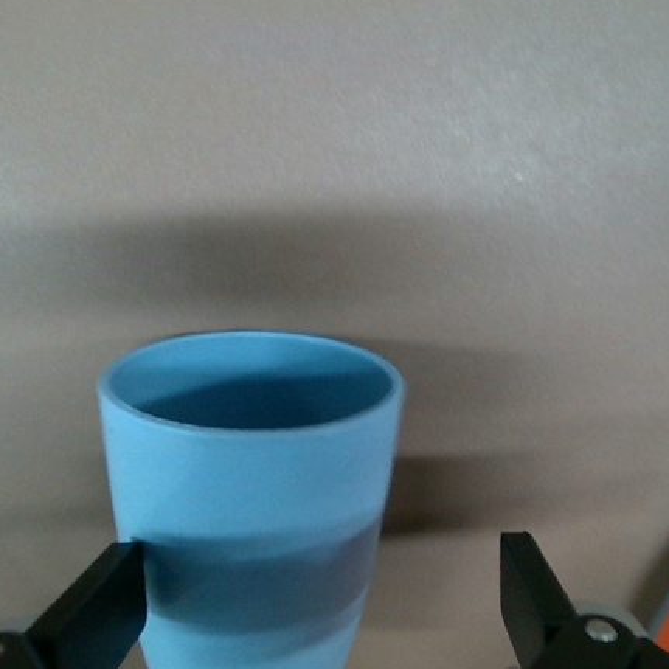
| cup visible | True. |
